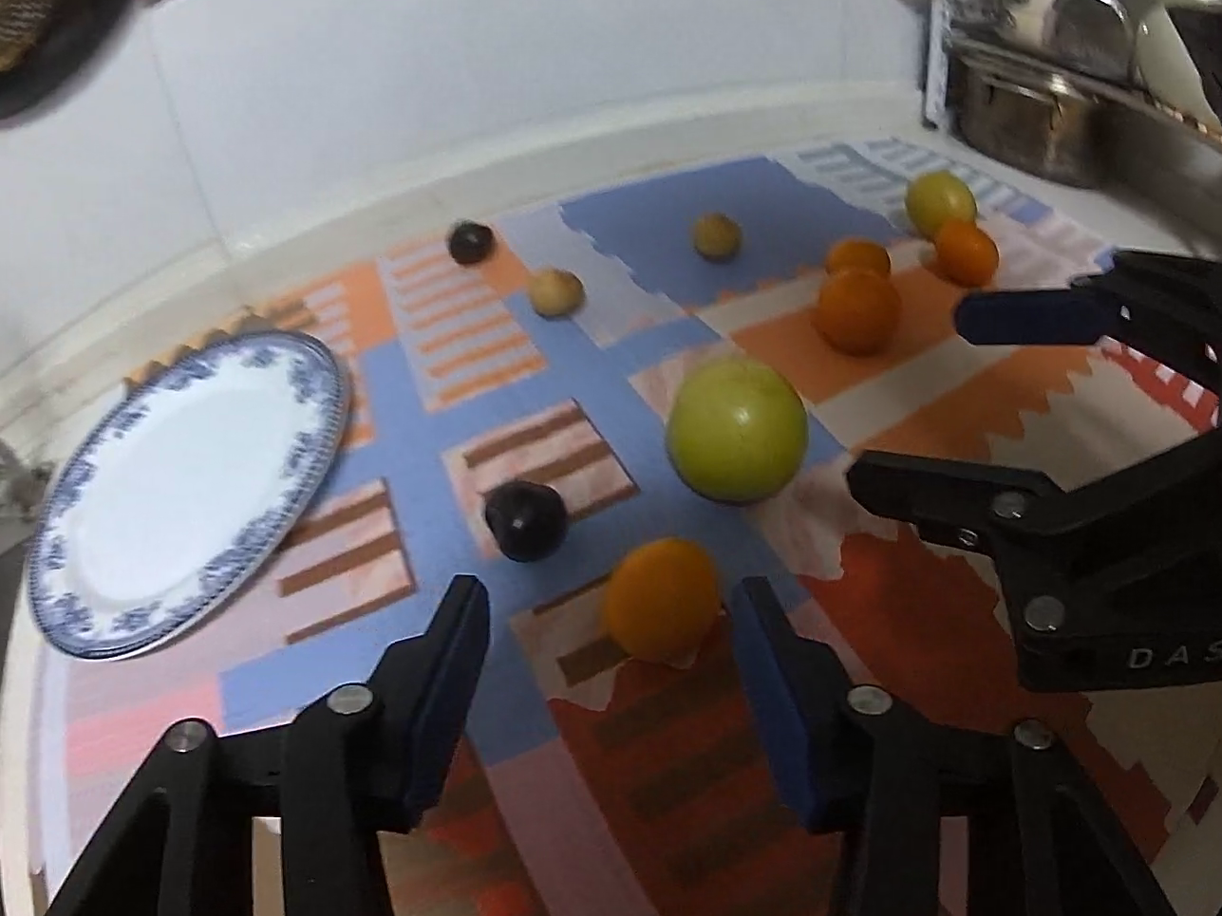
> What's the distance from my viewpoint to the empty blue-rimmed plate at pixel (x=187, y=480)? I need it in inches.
9.3 in
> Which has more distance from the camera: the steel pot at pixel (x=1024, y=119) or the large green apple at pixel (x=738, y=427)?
the steel pot
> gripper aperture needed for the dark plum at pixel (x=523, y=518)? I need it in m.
0.025 m
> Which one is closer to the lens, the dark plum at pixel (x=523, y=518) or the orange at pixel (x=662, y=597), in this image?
the orange
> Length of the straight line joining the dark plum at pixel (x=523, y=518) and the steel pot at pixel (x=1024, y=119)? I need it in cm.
59.1 cm
